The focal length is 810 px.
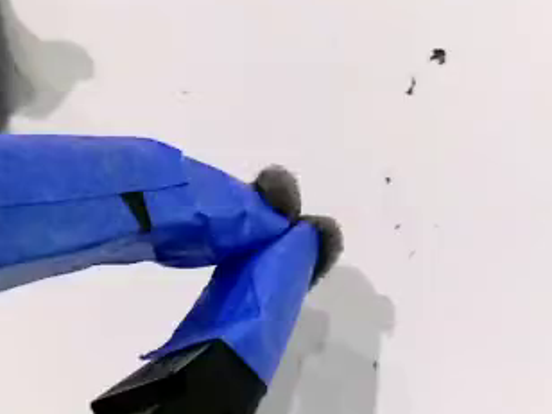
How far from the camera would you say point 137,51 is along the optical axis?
0.686 ft

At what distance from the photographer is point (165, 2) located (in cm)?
20.8

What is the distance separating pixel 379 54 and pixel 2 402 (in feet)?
0.389

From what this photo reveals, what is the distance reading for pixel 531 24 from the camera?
0.528 ft

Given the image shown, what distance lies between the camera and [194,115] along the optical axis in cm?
19.6

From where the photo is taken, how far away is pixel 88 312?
0.197 meters

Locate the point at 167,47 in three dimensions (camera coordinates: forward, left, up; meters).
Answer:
(0.204, 0.027, 0.040)

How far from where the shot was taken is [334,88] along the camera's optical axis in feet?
0.592

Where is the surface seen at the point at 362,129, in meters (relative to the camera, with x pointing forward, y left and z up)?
(0.174, -0.019, 0.017)

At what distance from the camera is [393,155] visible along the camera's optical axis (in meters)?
0.169

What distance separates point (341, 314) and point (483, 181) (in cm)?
4.0

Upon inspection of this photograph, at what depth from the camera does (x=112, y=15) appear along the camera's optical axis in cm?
21.5

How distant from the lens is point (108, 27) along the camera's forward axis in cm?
21.5

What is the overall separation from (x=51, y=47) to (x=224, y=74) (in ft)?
0.181

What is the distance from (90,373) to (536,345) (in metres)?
0.101

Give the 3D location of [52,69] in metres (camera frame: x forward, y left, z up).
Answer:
(0.219, 0.058, 0.037)

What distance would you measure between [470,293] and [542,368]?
1.9 centimetres

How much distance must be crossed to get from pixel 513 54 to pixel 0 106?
0.136 metres
